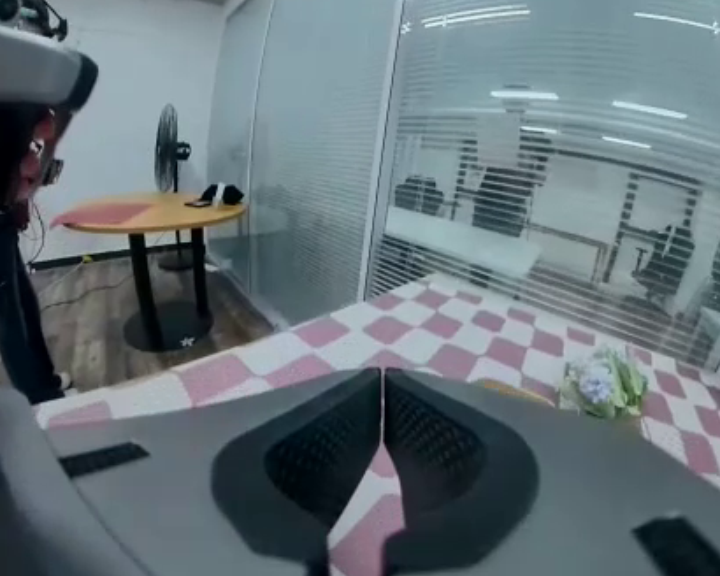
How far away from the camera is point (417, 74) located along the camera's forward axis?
62.8 cm

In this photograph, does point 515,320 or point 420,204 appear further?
point 420,204

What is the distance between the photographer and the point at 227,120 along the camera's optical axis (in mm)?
1691

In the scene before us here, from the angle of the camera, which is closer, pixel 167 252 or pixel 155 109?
pixel 155 109

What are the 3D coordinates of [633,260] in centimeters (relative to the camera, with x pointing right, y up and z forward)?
(58.9, 3.1, 40.4)

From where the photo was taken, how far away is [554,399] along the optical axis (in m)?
0.32

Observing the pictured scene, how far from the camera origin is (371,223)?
0.90 meters

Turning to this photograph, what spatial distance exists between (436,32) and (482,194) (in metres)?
0.53

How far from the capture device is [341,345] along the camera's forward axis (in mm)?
418

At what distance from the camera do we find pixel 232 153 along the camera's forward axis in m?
1.69

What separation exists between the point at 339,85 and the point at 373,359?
100.8cm

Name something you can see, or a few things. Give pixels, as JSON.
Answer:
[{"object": "container", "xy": [522, 392]}]

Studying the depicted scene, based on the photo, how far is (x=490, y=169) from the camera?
0.58 m

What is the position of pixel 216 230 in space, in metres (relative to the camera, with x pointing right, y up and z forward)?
(-1.304, 0.477, 2.231)

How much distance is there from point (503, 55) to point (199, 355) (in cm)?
179.4

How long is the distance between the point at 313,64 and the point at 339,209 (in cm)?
70.2

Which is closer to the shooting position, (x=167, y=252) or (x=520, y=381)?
(x=520, y=381)

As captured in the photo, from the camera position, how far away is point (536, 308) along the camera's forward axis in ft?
1.90
